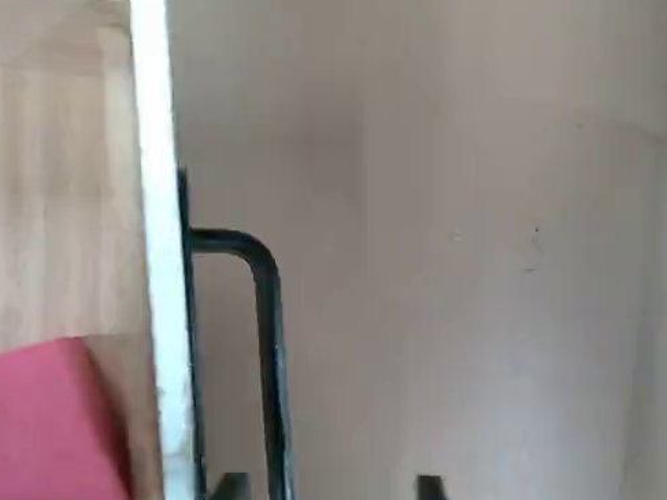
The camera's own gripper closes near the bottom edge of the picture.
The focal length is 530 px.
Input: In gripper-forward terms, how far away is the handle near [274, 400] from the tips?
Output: About 0.049 meters
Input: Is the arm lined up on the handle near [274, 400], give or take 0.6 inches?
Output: No
